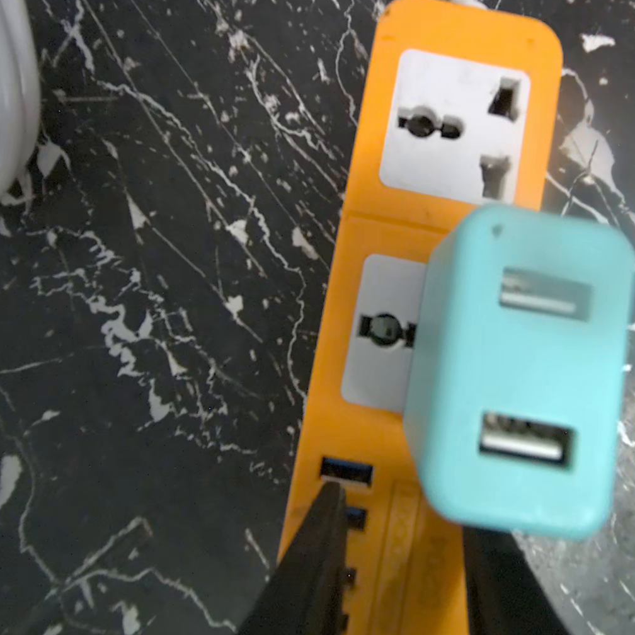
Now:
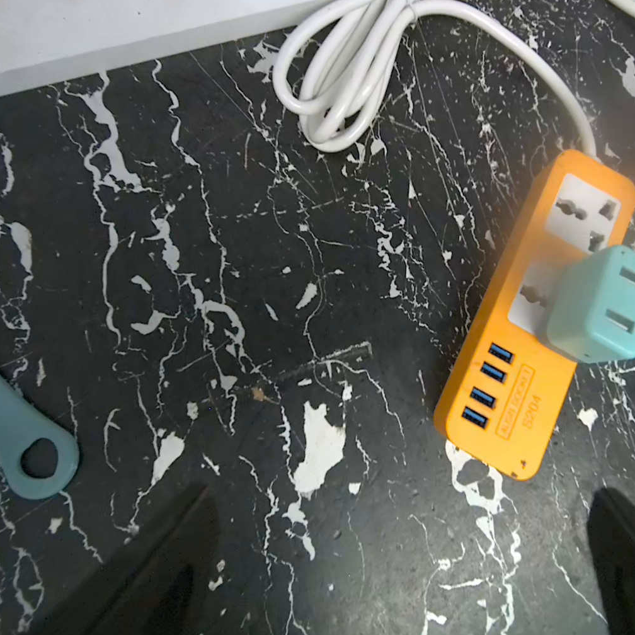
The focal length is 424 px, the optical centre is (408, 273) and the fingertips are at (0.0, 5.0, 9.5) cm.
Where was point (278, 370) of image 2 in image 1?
out of view
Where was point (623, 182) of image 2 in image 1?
[525, 30]
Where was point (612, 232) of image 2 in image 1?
[523, 142]
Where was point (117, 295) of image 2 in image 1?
out of view
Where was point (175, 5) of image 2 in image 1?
out of view
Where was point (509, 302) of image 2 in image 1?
[340, 369]
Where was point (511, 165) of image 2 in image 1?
[303, 90]
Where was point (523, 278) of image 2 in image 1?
[357, 307]
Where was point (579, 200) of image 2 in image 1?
[441, 98]
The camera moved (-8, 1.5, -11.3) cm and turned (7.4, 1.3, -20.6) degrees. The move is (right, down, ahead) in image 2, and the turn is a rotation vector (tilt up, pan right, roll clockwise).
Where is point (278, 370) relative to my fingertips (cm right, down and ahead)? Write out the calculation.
Same point in image 1: out of view, so can't triangulate
Depth by eye ≈ 21.9 cm
Right of the camera ≈ -6.7 cm
Down from the camera ≈ 4.7 cm
Offset = (right, down, depth) − fingertips = (-6.7, 4.7, 21.9) − (0.0, 5.0, 9.5) = (-6.7, -0.3, 12.4) cm
Would closing now pinch that exact spot? no
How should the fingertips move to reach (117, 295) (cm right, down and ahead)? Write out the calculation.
Same point in image 1: out of view, so can't triangulate
Depth by eye ≈ 21.7 cm
Right of the camera = (x − centre x) × depth / focal length = (117 − 408) × 21.7 / 424 = -14.9 cm
Down from the camera = (y − centre y) × depth / focal length = (295 − 273) × 21.7 / 424 = 1.1 cm
Offset = (right, down, depth) − fingertips = (-14.9, 1.1, 21.7) − (0.0, 5.0, 9.5) = (-14.9, -3.9, 12.2) cm
Would closing now pinch that exact spot? no
